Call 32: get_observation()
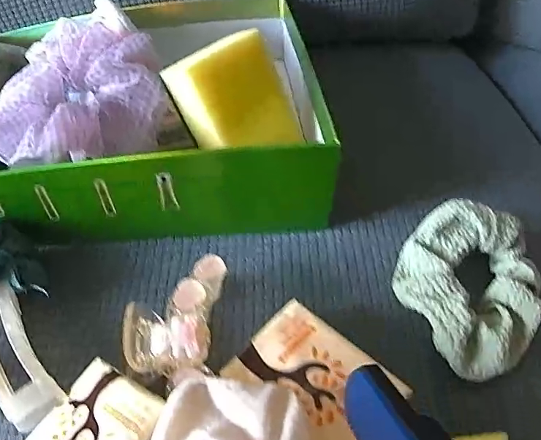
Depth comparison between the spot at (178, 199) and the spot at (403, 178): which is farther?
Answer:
The spot at (403, 178).
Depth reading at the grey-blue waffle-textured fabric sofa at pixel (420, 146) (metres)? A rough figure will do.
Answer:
0.33 meters.
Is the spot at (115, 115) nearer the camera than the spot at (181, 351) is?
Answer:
No.
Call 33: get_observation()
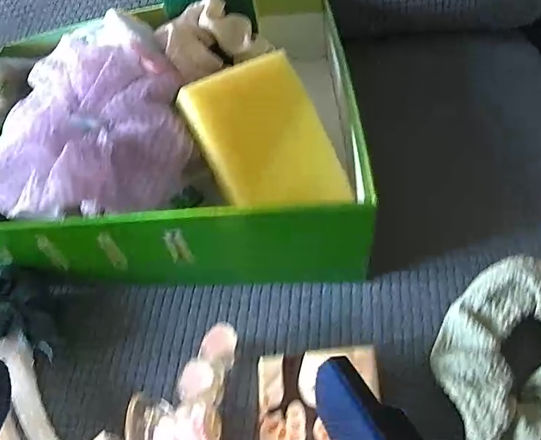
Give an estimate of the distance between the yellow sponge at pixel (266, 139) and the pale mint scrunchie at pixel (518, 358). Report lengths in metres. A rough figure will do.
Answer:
0.17 meters.
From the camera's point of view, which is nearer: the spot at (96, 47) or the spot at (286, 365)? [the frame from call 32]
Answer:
The spot at (286, 365).
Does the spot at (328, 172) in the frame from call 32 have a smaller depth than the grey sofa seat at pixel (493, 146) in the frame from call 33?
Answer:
Yes.
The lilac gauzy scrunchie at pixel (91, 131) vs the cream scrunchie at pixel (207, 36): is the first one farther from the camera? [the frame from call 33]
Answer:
No.
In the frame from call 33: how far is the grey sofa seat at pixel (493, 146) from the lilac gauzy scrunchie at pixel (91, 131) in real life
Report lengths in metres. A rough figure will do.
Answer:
0.26 meters.
